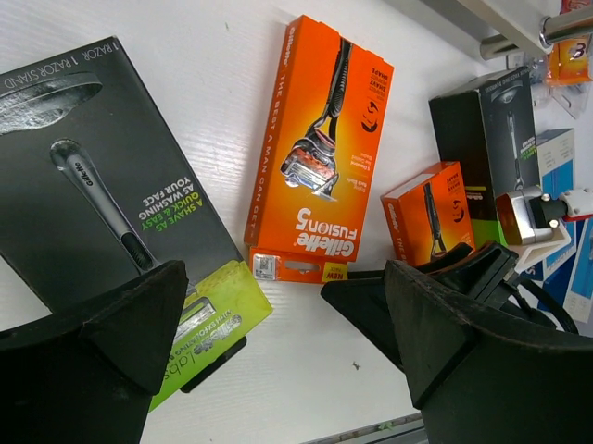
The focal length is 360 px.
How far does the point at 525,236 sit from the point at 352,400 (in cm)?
22.9

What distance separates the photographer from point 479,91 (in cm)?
33.2

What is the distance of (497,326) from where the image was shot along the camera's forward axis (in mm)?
78

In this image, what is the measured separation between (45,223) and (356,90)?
232 mm

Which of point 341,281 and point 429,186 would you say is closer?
point 341,281

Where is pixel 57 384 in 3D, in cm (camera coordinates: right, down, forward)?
(-4.8, 3.1, 7.1)

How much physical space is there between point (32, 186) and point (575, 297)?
694 millimetres

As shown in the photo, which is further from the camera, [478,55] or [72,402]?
[478,55]

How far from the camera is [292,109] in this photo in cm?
26.1

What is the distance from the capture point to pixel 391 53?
1.115 feet

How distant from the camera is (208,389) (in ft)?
0.913

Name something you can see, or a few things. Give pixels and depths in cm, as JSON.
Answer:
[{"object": "silver post", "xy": [496, 46], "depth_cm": 40.0}, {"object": "smaller orange box", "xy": [428, 217], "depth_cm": 36.0}]

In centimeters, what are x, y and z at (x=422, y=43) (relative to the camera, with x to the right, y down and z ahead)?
(12.3, -18.4, 36.0)

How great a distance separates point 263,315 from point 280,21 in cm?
21.8

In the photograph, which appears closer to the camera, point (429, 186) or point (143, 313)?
point (143, 313)

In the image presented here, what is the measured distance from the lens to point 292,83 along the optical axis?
259 mm

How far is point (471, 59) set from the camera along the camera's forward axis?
1.335 ft

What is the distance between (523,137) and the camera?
381 millimetres
